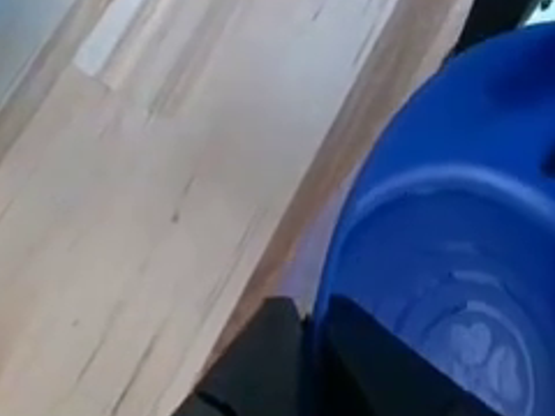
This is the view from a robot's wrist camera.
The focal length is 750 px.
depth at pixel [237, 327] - 240 millimetres
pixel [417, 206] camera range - 147 millimetres
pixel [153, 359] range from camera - 233 millimetres
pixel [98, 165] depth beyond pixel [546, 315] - 90 millimetres
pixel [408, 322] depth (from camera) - 145 millimetres
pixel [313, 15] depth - 272 millimetres
